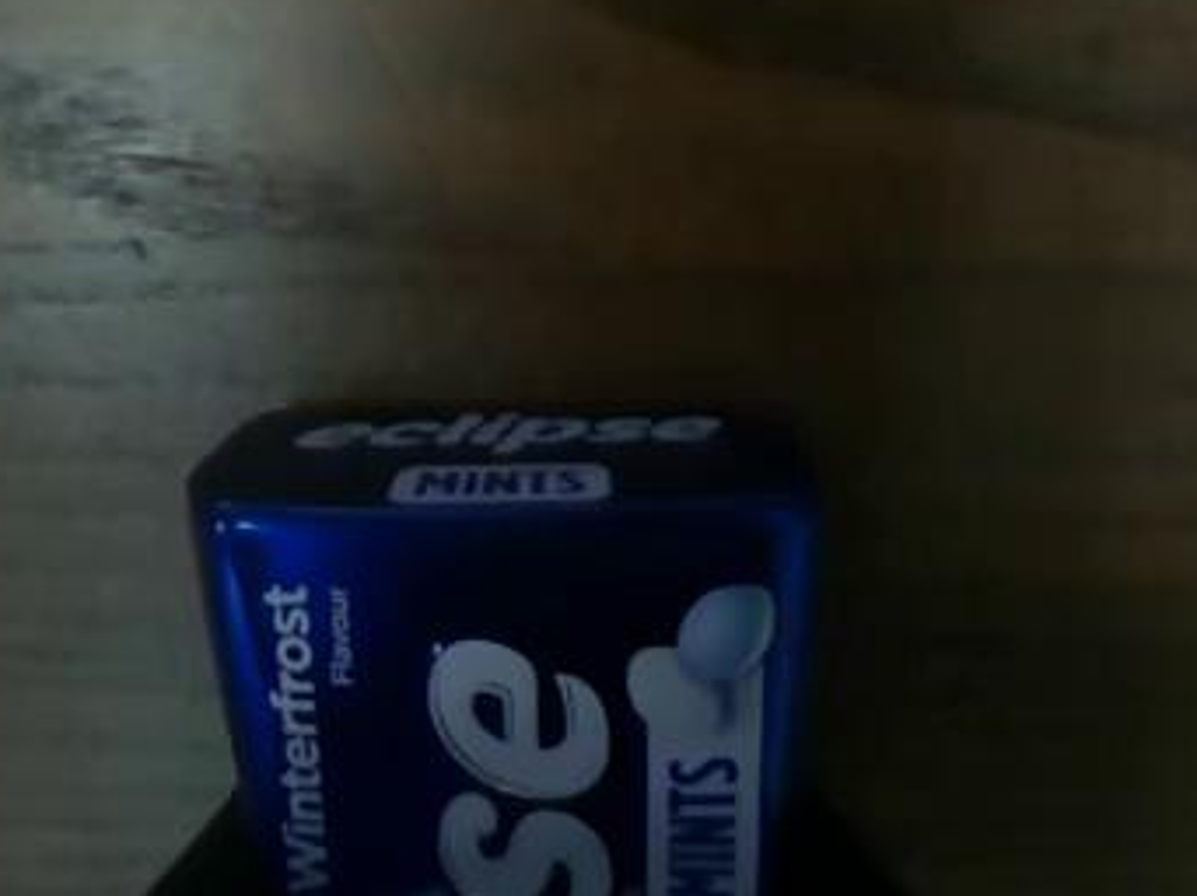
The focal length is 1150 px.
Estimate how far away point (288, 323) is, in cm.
8.7
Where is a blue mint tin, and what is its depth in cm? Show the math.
Pixel: (516, 729)
Edges: (229, 724), (799, 724)
Size in pixels = 799 − 229 = 570 px
Physical size ≈ 3.6 cm
Distance = focal length × physical size / size in pixels = 1150 × 3.6 / 570 = 7.3 cm
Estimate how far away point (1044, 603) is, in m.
0.094
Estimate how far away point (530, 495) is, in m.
0.070
